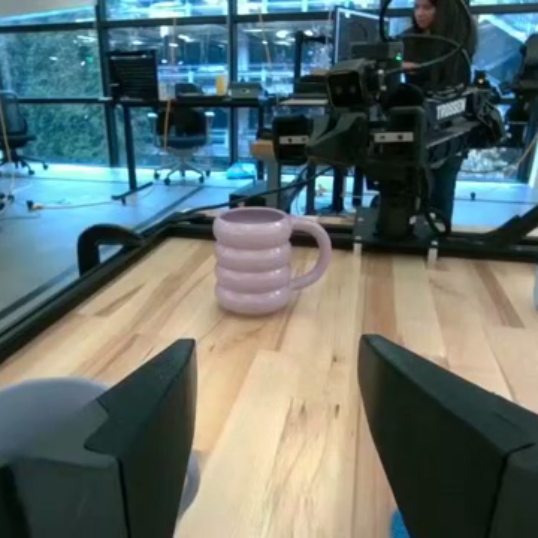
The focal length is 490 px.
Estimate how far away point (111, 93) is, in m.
3.561
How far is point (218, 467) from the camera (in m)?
0.331
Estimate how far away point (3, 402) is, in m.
0.245
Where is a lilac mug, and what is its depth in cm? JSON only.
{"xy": [257, 284], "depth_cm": 52.3}
